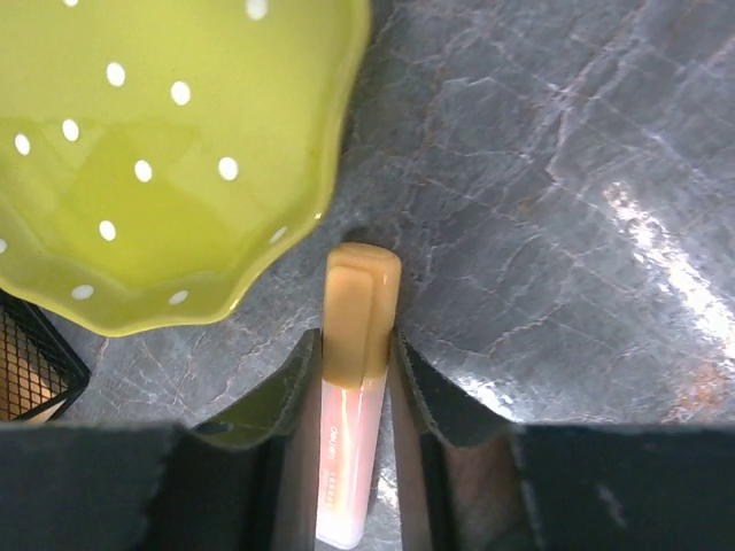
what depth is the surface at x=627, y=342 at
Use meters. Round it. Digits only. 0.13
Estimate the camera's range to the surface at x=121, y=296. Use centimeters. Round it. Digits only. 17
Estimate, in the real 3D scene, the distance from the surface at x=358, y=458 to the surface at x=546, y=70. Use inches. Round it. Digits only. 5
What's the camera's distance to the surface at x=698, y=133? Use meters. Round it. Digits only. 0.11
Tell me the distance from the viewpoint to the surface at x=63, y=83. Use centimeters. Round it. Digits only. 15
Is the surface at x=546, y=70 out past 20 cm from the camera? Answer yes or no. no
